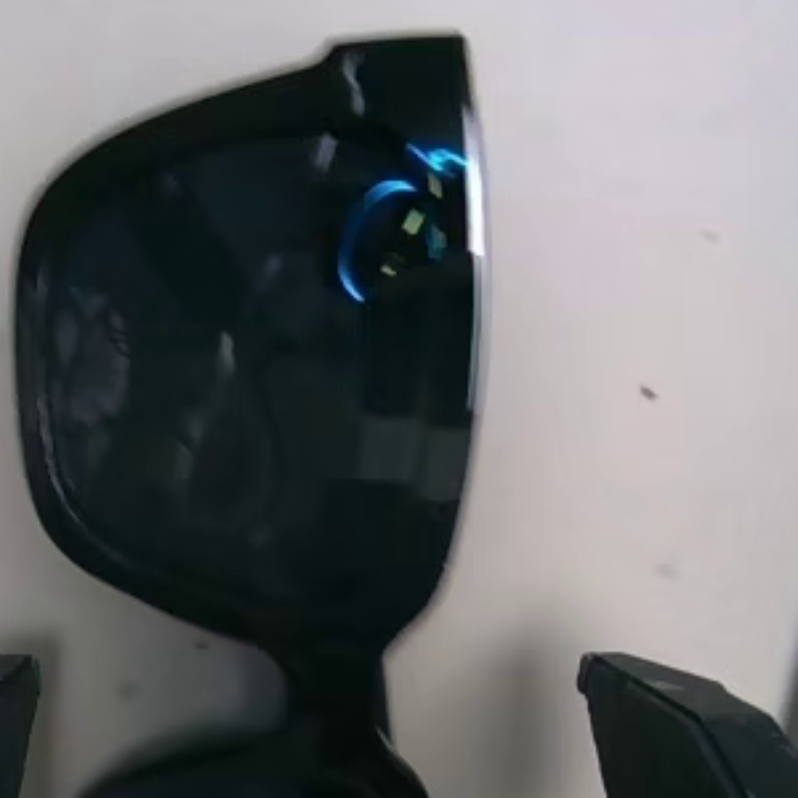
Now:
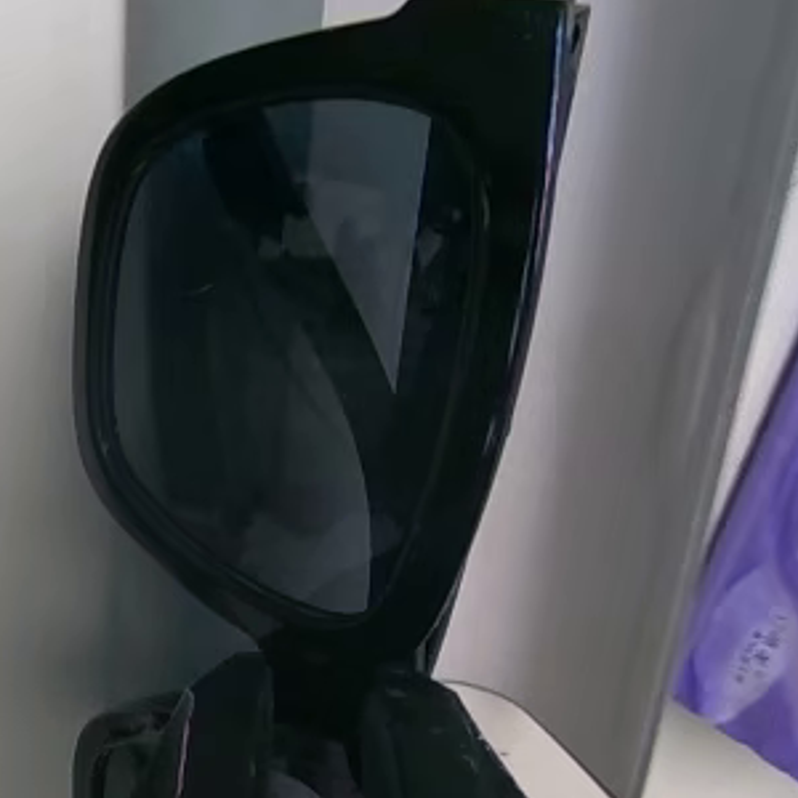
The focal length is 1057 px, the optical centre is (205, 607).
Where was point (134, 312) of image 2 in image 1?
moved
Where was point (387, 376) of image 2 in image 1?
moved
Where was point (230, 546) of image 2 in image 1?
moved
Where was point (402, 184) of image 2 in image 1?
moved
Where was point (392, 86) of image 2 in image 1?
on the gripper
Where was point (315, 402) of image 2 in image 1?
moved
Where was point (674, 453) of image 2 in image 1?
out of view
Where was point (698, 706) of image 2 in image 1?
out of view
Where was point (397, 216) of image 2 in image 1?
moved
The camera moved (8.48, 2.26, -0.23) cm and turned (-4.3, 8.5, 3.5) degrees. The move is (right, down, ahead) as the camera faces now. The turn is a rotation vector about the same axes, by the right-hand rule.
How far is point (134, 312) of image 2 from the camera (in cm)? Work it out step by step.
Match in image 1: it moved, so can't triangulate
Estimated depth: about 11.7 cm
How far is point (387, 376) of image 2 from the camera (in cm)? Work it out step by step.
Match in image 1: it moved, so can't triangulate
Estimated depth: about 11.1 cm
